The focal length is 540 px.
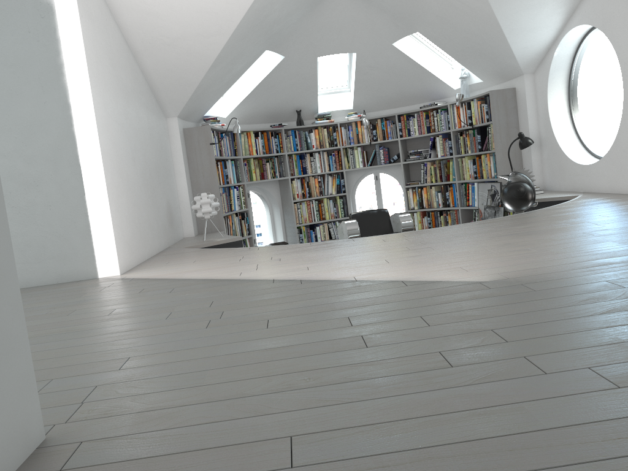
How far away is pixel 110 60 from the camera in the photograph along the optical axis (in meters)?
4.60

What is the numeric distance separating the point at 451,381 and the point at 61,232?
353 cm

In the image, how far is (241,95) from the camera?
781 centimetres

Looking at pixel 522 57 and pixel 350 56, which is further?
pixel 350 56

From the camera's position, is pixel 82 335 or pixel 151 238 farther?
pixel 151 238

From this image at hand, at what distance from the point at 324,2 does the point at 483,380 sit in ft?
21.1

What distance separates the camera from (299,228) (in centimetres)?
875

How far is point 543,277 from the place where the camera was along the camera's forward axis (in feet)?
7.76

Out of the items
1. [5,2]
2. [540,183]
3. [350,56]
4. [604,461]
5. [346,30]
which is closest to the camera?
[604,461]

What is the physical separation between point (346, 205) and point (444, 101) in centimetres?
224

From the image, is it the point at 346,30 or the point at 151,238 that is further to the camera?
the point at 346,30

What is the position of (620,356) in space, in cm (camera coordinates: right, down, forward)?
(80, 36, 141)

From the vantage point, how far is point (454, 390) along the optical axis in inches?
52.5

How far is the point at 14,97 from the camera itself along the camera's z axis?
3994 millimetres

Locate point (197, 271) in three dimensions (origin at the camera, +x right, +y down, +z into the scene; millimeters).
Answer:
(-817, 369, 3800)

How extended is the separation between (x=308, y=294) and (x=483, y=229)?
196cm

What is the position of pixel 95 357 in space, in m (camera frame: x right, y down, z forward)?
(-0.81, 0.51, 2.01)

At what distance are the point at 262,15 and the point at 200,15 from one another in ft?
2.48

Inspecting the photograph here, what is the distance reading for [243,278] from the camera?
3.29 metres

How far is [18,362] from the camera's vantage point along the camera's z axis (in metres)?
1.28

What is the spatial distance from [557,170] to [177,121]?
15.2 ft

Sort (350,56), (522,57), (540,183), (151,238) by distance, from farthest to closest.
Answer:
1. (350,56)
2. (540,183)
3. (522,57)
4. (151,238)

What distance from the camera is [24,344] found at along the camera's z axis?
132 cm
